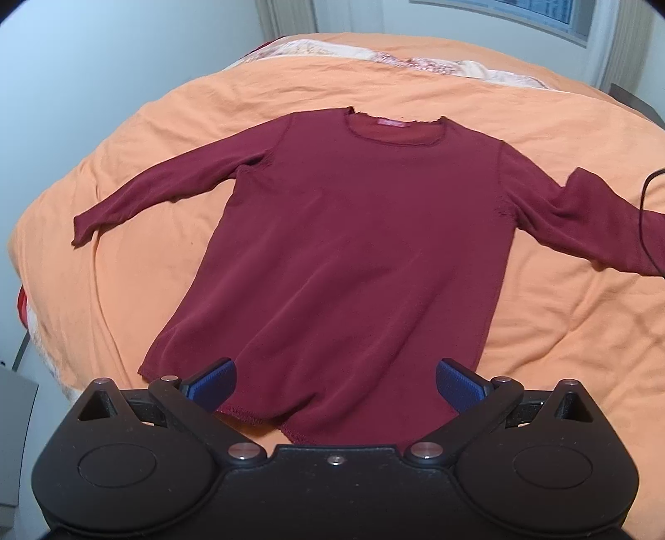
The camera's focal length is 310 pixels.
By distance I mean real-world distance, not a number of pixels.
The estimated distance from point (x=338, y=39) to point (x=413, y=77) is 32.7 inches.
In terms of distance to the camera, between point (x=323, y=218) and point (x=300, y=530) the larger belongs to point (x=323, y=218).
The distance from the camera to point (x=249, y=69) comes out to 23.5 inches.
The distance from point (x=134, y=80) to point (x=300, y=530) is 83.6 inches.
The nearer to the camera, of point (x=134, y=80) and point (x=338, y=39), is point (x=338, y=39).
The z-distance from the camera to point (x=441, y=448) is 2.4 inches.
